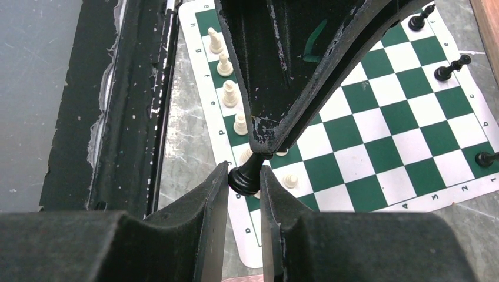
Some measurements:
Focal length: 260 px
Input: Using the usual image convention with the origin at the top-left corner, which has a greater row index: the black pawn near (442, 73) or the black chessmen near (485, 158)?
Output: the black chessmen
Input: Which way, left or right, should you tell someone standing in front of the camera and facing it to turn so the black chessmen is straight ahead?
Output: left
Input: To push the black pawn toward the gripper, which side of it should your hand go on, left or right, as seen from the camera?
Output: right
